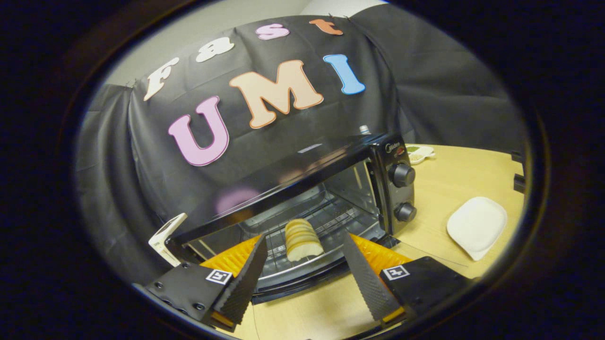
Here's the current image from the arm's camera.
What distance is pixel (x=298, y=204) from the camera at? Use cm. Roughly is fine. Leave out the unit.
37

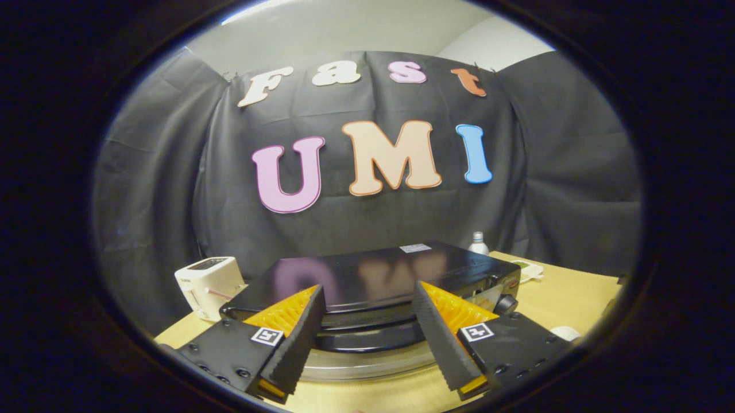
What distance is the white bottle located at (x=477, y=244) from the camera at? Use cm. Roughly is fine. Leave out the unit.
43

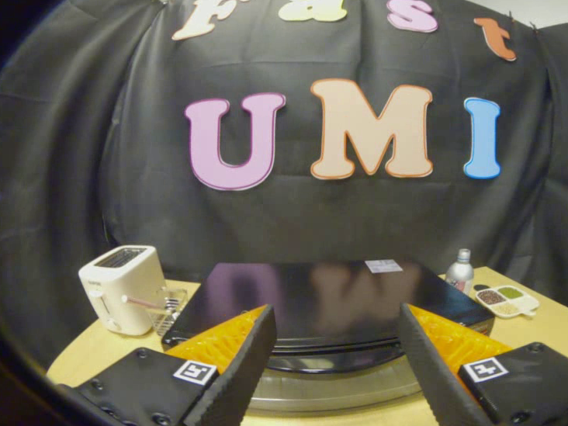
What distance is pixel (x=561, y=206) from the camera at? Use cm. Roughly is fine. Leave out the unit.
51

